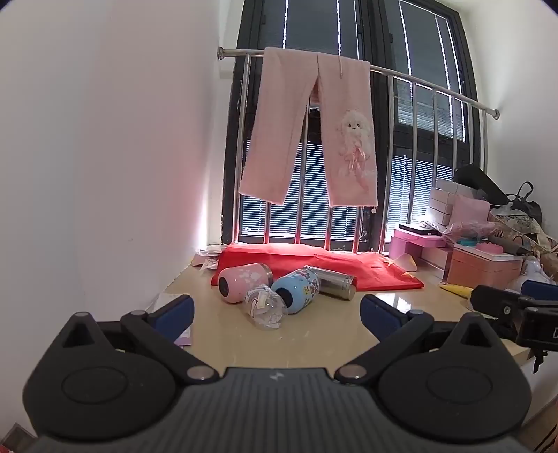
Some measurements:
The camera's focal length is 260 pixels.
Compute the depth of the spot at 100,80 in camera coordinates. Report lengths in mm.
Estimated at 252 millimetres.
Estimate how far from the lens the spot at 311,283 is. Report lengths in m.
0.564 metres.
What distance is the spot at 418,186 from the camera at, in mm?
Roughly 1101 millimetres from the viewpoint.
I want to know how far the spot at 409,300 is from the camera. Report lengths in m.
About 0.630 metres from the camera.
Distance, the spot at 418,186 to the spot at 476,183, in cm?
About 29.8 centimetres.
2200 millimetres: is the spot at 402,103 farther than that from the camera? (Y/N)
N
